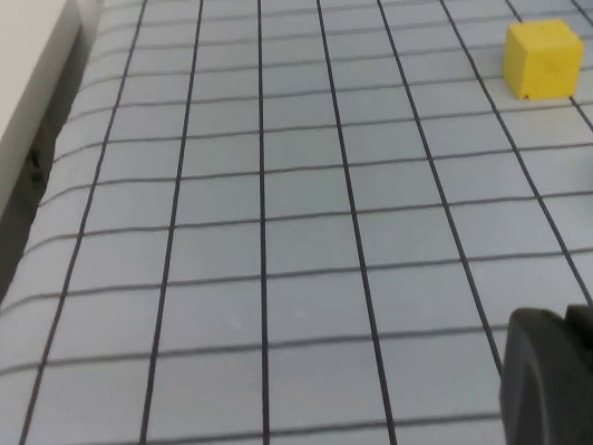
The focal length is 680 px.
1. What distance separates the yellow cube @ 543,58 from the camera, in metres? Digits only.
0.444
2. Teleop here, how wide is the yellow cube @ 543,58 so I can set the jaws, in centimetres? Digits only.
5.0
